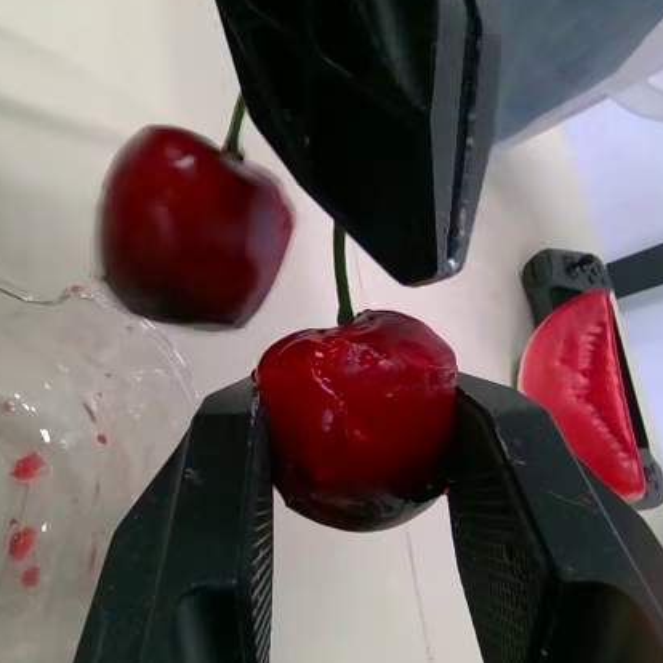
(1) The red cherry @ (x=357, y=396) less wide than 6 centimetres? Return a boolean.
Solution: true
